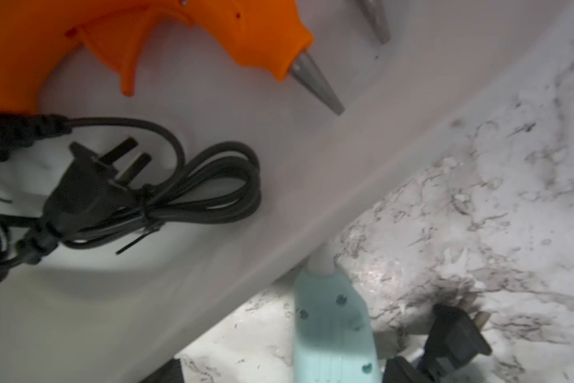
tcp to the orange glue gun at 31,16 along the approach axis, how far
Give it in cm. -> 4.5 centimetres
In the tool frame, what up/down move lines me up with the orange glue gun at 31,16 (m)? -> 0.104 metres up
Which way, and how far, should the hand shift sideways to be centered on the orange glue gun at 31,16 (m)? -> 0.082 metres left
